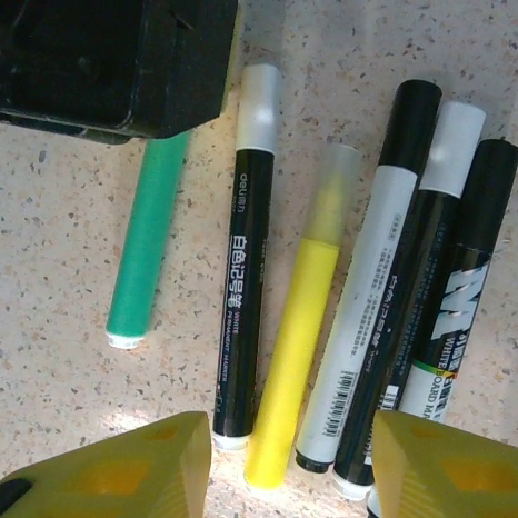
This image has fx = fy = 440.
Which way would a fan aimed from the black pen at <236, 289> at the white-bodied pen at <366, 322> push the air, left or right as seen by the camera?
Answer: Right
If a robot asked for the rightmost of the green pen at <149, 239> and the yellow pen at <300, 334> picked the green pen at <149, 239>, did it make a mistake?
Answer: Yes
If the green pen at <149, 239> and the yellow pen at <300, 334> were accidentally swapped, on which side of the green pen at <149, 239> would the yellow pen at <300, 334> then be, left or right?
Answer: Left
